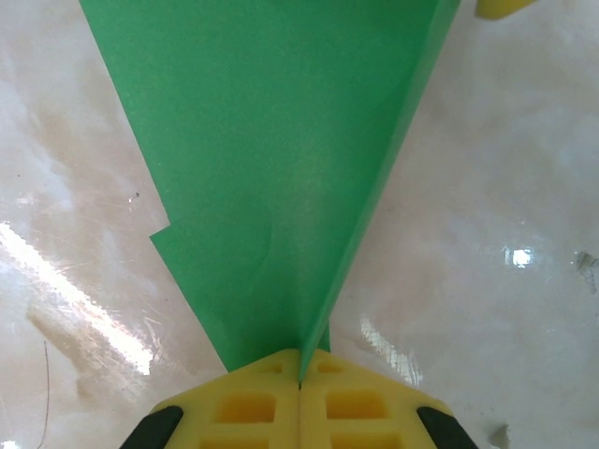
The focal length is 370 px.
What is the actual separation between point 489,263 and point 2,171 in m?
0.124

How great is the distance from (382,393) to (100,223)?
74 mm

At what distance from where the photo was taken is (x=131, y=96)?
0.286ft

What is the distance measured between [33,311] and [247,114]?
70 millimetres

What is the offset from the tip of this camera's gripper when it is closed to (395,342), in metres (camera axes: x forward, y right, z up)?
(0.004, 0.025, 0.005)

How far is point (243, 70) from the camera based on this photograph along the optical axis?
0.088 meters

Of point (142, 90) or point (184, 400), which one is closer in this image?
point (184, 400)

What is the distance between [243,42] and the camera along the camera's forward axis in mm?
87

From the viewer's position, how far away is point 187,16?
3.36 inches

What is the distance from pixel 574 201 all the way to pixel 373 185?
5.9 centimetres

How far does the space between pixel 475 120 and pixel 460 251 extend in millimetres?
35

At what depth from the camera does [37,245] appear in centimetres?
8.6

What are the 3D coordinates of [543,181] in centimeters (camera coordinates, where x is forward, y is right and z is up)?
(10.1, 6.7, 1.3)

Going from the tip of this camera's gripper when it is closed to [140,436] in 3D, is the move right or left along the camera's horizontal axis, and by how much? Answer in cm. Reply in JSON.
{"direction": "left", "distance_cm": 2.5}

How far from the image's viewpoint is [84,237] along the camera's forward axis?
0.087 m

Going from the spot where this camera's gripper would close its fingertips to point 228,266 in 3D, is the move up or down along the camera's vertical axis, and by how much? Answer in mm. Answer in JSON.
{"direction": "up", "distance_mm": 26}

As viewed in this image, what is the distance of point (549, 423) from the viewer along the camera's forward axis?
10.3cm

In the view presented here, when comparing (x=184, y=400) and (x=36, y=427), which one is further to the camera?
(x=36, y=427)

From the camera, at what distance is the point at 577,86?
10.1 cm

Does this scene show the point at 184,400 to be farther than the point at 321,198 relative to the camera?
No

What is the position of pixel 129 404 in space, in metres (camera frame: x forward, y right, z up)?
(0.090, -0.042, -0.043)

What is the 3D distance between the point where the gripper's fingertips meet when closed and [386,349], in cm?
2.3

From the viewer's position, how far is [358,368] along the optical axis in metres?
0.078

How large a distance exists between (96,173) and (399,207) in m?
0.075

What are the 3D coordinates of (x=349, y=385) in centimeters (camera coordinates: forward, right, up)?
(7.1, 1.0, -3.0)
